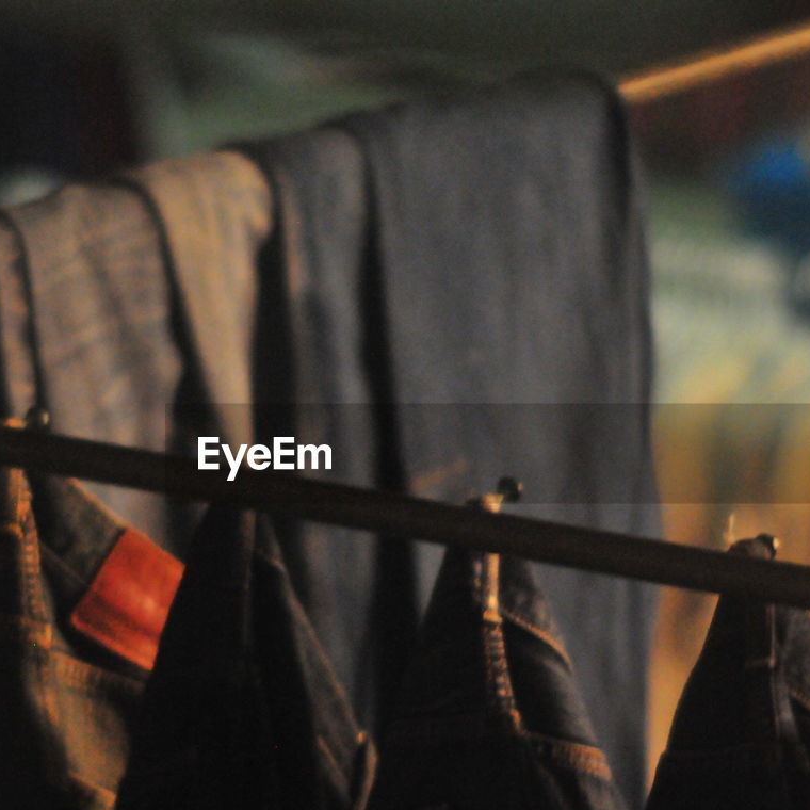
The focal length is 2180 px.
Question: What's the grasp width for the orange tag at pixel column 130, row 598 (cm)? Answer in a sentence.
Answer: The width across the orange tag at pixel column 130, row 598 works out to 5.2 centimeters.

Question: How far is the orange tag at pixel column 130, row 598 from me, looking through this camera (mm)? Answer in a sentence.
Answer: The distance from the camera to the orange tag at pixel column 130, row 598 is 1369 millimeters.

